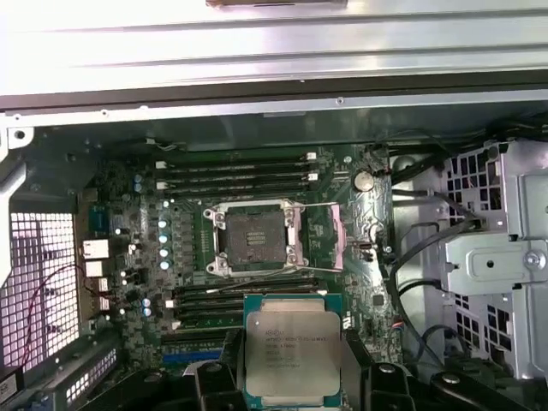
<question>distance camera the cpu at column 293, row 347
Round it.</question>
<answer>0.15 metres.</answer>
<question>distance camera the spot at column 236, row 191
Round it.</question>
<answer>0.35 metres.</answer>
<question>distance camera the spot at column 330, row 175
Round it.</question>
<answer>0.35 metres.</answer>
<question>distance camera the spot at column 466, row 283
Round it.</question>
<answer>0.27 metres.</answer>
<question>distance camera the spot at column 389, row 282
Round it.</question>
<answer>0.35 metres.</answer>
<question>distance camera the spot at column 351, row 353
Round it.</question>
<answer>0.13 metres.</answer>
